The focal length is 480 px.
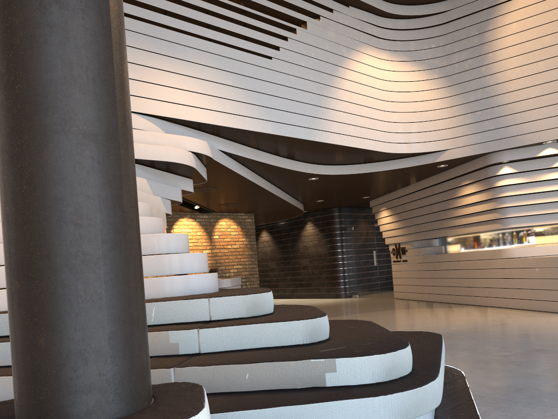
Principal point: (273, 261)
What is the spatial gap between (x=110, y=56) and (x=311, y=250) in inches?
538

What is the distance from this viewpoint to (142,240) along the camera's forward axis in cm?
396

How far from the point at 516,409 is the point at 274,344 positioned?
169cm

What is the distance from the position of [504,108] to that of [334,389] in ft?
22.7

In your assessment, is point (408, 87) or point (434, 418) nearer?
point (434, 418)

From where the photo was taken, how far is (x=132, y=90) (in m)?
5.22

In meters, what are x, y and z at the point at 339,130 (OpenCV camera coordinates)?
(1.03, -2.03, 7.44)

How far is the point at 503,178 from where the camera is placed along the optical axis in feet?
27.0

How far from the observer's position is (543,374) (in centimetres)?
406

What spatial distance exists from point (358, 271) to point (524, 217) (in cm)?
605

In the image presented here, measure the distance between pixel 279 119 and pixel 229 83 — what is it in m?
0.88

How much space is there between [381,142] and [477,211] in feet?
7.97

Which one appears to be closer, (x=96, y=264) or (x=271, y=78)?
(x=96, y=264)

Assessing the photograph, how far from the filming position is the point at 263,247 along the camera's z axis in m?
16.7

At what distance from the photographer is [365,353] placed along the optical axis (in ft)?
9.05

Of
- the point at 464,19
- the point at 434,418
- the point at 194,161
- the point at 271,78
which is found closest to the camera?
the point at 434,418

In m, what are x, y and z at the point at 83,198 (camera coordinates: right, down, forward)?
(-0.50, -0.17, 1.27)

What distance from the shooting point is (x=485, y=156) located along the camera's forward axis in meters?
8.22

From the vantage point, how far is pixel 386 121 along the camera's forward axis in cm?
826

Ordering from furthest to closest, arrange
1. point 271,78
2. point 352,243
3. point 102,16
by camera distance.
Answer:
point 352,243 > point 271,78 > point 102,16

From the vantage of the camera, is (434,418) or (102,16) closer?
(102,16)

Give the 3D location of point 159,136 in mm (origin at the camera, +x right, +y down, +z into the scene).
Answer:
(-1284, -1411, 5411)

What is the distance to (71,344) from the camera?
1.25 metres
